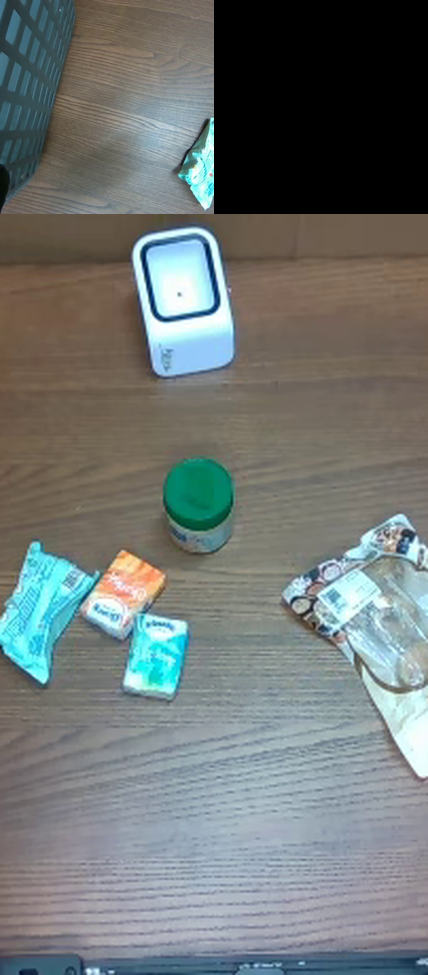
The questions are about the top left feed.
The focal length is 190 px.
Taking depth into account, what's the distance between point (209,120) and the teal packet at (212,163)?
=> About 79 mm
Estimate the camera's range to the teal packet at (212,163).
=> About 302 mm
hey which is further back, point (2,174) or point (150,89)
=> Point (150,89)
Compute the depth of point (165,37) in camera coordinates.
=> About 366 mm
Compared with point (45,101), is point (136,130) closer to the camera?
=> Nope
How far away does point (209,120) sit from the point where this was shot?
=> About 340 mm
Let me know the depth of point (179,104).
=> About 348 mm
